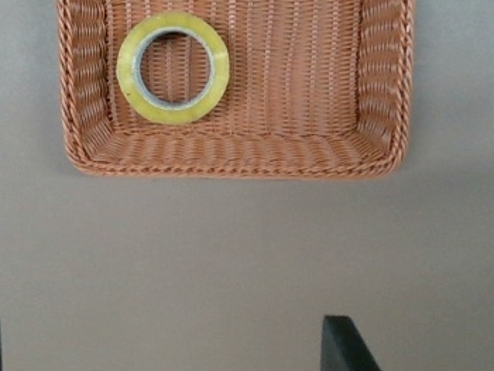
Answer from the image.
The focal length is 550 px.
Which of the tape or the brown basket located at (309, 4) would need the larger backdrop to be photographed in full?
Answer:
The brown basket
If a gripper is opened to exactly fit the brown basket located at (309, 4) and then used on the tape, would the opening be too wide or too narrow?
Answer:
Too wide
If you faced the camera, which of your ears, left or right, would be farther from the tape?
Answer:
Left
